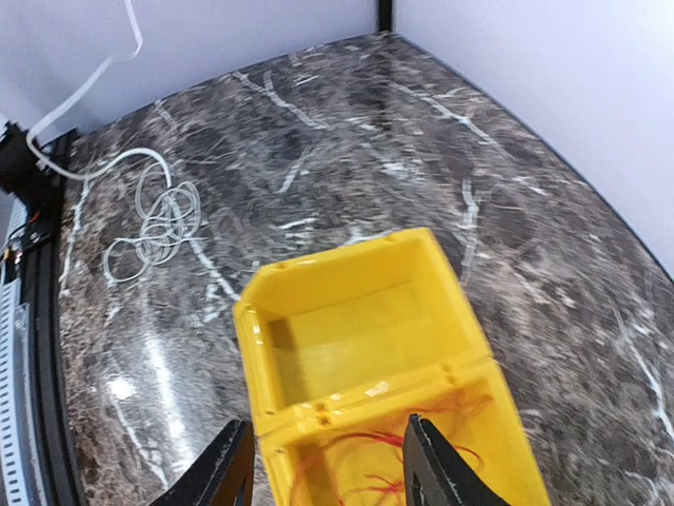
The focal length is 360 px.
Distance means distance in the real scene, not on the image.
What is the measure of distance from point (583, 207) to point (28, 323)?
0.74m

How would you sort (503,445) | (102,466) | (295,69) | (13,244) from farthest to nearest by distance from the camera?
(295,69)
(13,244)
(102,466)
(503,445)

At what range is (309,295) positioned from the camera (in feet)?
1.03

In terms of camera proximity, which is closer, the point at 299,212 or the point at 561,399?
the point at 561,399

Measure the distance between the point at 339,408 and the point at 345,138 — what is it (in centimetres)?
36.9

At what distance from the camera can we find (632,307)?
308 mm

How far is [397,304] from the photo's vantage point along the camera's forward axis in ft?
1.10

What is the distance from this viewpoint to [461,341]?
0.25 meters

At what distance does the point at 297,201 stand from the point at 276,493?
0.31 metres

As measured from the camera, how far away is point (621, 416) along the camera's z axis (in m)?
0.25

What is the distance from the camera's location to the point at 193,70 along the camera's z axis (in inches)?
24.68

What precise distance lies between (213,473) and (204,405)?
26.2 cm

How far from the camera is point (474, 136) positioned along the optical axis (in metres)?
0.47

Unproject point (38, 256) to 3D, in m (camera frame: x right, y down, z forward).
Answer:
(-0.421, 0.004, 0.409)

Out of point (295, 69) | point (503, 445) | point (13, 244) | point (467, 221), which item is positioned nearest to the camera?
point (503, 445)

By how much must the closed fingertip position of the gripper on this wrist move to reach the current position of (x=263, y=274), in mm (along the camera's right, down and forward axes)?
(-50, -36, 185)

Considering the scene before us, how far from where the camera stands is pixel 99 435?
0.911 ft

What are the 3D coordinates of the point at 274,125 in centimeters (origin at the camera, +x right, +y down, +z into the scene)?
(-7.9, -19.0, 51.0)

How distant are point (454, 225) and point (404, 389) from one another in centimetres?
22.5

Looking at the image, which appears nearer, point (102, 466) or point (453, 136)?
point (102, 466)

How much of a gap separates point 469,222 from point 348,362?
209mm

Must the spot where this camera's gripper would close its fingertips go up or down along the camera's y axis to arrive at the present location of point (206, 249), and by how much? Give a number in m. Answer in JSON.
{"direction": "up", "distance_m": 0.057}

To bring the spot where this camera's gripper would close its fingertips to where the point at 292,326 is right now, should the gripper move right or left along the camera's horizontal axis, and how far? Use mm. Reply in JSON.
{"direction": "left", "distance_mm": 33}

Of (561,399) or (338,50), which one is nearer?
(561,399)

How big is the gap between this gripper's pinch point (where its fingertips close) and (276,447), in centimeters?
16.7

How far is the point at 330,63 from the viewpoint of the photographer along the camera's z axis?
0.61 meters

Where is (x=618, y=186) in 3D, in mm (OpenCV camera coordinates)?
(409, -96, 387)
